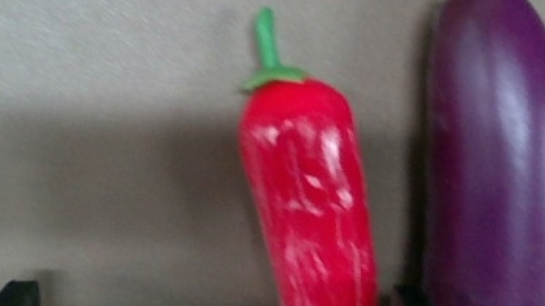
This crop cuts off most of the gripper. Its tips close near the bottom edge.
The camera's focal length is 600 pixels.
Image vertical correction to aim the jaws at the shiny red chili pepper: up
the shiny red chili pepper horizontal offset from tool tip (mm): 24 right
